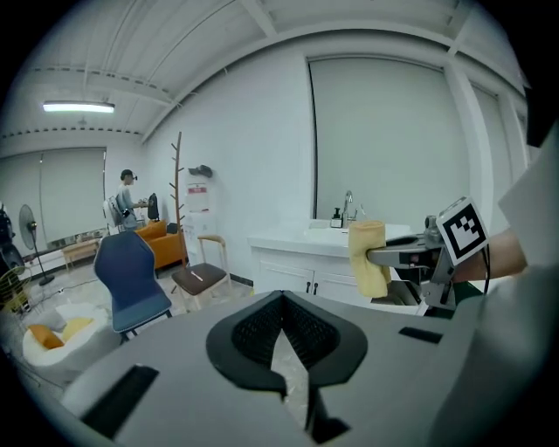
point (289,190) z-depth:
106 centimeters
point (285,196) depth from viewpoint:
108 centimeters
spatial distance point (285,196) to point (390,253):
96 centimeters
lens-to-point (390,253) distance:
17 centimeters
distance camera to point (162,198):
202 centimeters
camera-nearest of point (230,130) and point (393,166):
point (393,166)
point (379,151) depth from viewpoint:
85 centimeters
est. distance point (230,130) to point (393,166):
160 centimeters
